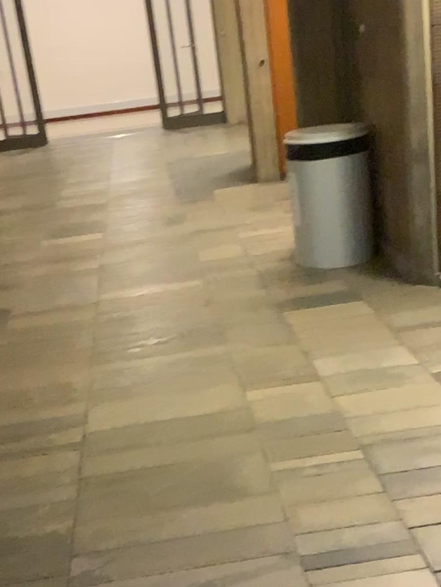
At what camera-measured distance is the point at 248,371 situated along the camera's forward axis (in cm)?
359

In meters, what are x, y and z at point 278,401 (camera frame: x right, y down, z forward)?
(0.21, 0.39, 3.29)

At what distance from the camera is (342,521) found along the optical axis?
8.12 feet

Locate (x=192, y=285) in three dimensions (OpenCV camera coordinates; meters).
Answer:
(-0.15, -0.04, 4.83)

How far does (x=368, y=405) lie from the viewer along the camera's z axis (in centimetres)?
316

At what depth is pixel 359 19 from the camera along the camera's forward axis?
4827mm

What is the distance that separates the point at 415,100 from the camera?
4.18 metres

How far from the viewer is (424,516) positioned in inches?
96.0

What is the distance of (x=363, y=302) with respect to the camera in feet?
14.0

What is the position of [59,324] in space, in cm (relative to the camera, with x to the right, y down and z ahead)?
(-79, 15, 444)

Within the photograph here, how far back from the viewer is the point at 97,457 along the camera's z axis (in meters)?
3.03

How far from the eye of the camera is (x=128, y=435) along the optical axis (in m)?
3.16
